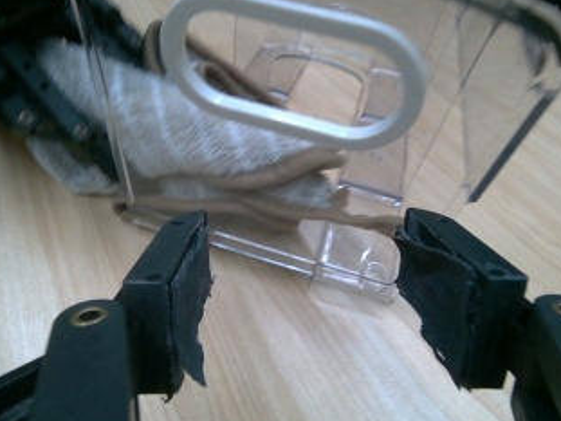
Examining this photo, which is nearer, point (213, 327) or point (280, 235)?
point (213, 327)

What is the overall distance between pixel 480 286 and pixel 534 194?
24.6 centimetres

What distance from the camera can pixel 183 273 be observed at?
76 mm

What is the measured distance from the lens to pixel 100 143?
0.183 m

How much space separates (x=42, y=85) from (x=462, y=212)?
24.3cm

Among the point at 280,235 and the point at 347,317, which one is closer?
the point at 347,317

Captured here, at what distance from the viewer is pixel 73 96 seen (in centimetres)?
17.5

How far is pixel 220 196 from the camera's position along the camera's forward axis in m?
0.188

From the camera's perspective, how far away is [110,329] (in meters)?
0.060

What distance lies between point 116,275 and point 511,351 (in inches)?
6.80

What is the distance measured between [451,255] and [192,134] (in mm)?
123

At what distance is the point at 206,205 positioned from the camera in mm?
192

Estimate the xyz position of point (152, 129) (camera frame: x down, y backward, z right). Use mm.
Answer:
(-35, -169, -56)

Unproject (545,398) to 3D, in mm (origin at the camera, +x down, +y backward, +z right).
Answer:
(30, -63, 42)

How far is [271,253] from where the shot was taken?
211 mm

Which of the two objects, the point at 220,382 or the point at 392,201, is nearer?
the point at 220,382

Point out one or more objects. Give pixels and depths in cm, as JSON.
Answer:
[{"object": "slipper", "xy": [190, 143], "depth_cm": 17.0}]

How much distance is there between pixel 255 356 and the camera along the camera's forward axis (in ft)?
0.572
